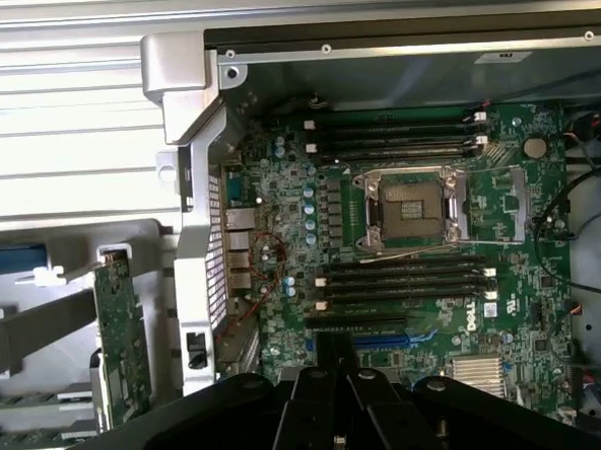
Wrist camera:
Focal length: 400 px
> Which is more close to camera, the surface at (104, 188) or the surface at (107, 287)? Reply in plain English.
the surface at (107, 287)
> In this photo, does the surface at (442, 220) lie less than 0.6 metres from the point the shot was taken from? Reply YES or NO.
YES.
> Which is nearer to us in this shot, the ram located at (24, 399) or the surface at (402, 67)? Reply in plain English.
The nearer one is the surface at (402, 67).
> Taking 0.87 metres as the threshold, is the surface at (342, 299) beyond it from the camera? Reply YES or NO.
NO.
